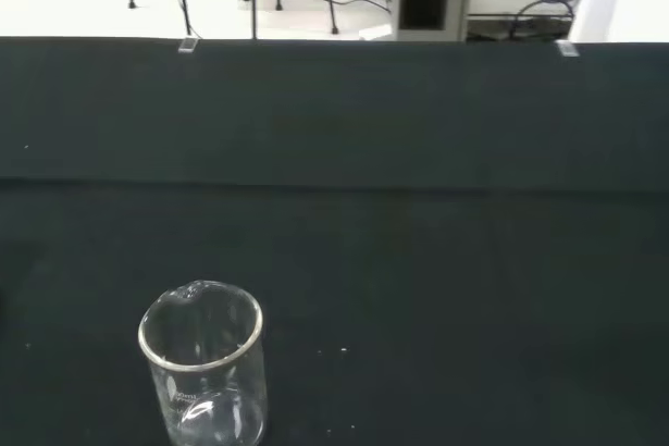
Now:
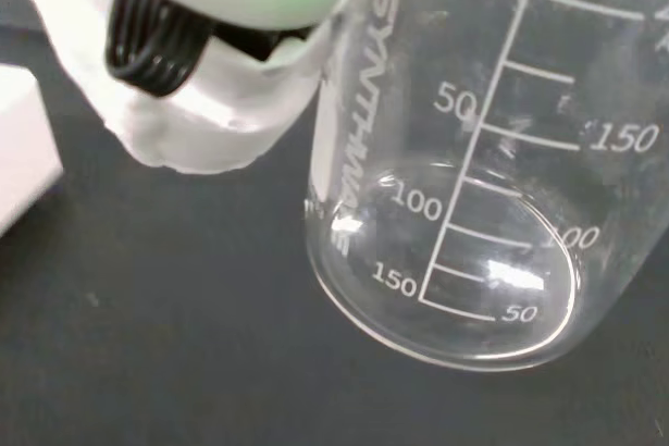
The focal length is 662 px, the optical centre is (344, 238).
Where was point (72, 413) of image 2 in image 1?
[26, 401]
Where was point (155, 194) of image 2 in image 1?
[49, 274]
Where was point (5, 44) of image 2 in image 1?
out of view
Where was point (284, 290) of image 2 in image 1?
[131, 318]
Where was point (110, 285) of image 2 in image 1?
[32, 333]
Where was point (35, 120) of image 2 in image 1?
out of view
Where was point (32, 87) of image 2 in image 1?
out of view
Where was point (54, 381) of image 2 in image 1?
[13, 387]
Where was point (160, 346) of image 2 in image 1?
[65, 360]
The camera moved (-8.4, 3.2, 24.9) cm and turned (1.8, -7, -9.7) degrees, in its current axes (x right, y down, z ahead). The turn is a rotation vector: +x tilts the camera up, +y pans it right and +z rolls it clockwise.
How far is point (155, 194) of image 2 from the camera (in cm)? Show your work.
Match in image 1: (49, 274)
Lens distortion: small
Without the rotation = (49, 274) rotated by (-1.8, 7, 9.7) degrees = (137, 251)
Parallax in y = 251 − 194 = 57 px
Pixels from centre = 251 − 238 = 13 px
Depth = (focal length × move down − pixels from centre × move ahead) / parallax = (662 × 3.2 − 13 × 24.9) / 57 = (2118.4 − 323.7) / 57 = 1794.7 / 57 = 31.5 cm
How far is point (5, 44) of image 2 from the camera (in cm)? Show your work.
Match in image 1: out of view, so can't triangulate
Depth ≈ 42.2 cm
